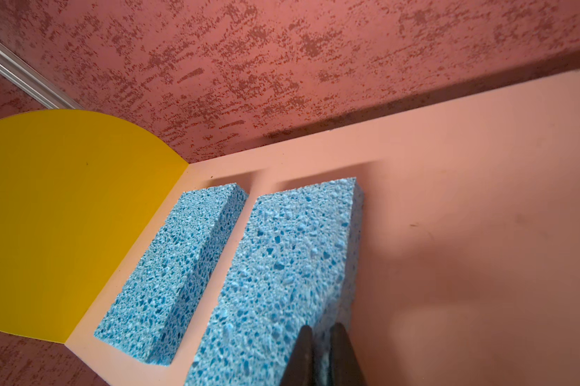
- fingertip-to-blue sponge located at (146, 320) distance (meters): 0.121
